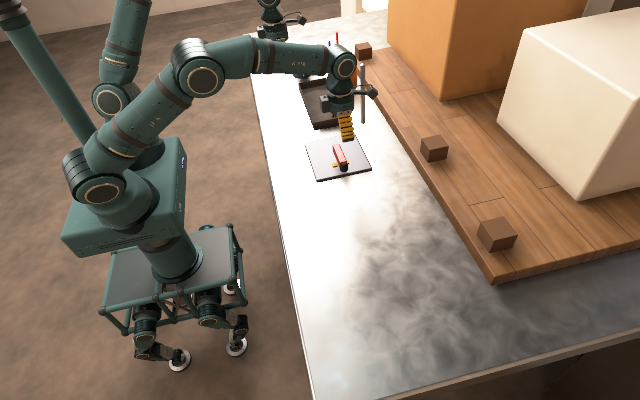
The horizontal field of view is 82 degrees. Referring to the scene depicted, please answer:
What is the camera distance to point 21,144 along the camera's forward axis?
302.6 cm

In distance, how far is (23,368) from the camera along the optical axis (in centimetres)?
171.3

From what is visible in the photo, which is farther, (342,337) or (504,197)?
(504,197)

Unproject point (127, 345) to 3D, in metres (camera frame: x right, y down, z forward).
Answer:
(-0.905, 0.684, 1.745)

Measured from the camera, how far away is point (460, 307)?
2.707 ft

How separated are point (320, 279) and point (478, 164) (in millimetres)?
574

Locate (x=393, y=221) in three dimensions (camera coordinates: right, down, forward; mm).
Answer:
(200, 59, 1012)

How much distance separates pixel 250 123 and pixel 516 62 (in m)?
2.20

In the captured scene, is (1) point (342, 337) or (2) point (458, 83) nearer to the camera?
(1) point (342, 337)

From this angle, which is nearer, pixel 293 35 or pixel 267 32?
pixel 267 32

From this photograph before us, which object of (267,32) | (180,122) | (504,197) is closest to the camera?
(504,197)

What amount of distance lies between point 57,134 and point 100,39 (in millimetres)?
2024

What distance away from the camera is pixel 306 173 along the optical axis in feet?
3.87

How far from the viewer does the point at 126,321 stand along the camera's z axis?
1472 millimetres

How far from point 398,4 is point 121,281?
4.973 feet

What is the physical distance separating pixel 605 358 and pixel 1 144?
4082mm

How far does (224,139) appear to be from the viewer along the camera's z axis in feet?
9.26

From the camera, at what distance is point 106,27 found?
4746 mm

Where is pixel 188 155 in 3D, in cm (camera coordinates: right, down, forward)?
(-96.4, -32.6, 272.3)

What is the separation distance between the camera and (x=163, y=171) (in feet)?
3.71

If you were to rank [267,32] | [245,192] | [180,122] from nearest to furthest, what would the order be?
[267,32]
[245,192]
[180,122]

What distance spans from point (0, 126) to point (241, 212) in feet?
8.60

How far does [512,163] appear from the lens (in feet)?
3.51
